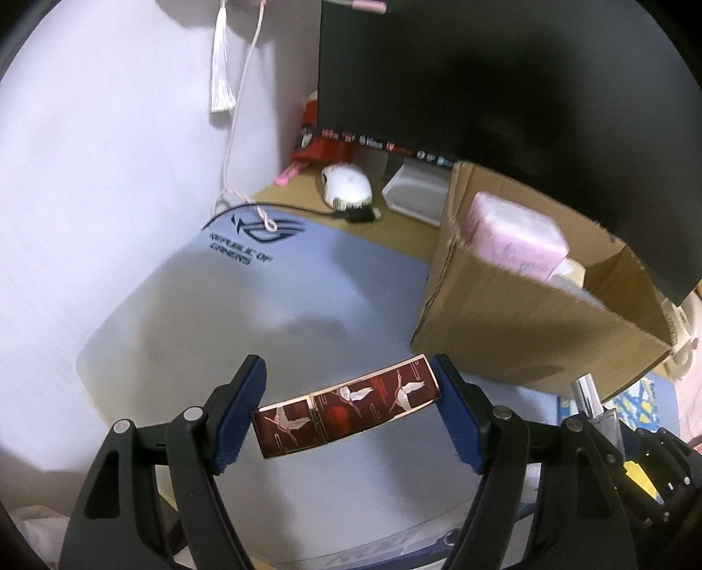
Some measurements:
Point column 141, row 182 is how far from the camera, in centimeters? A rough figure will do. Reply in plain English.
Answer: Looking through the camera, point column 141, row 182 is about 21 centimeters away.
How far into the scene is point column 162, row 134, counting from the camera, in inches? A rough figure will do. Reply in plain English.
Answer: Seen from the camera, point column 162, row 134 lies at a depth of 8 inches.
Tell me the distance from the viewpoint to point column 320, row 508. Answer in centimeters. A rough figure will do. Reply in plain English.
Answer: Relative to the camera, point column 320, row 508 sits at a depth of 12 centimeters.
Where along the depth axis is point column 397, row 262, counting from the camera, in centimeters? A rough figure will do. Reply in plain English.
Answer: In this image, the depth of point column 397, row 262 is roughly 28 centimeters.
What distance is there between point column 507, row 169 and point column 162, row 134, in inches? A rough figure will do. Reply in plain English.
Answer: distance from point column 507, row 169 to point column 162, row 134 is roughly 14 inches
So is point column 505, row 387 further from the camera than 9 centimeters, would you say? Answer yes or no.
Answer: yes
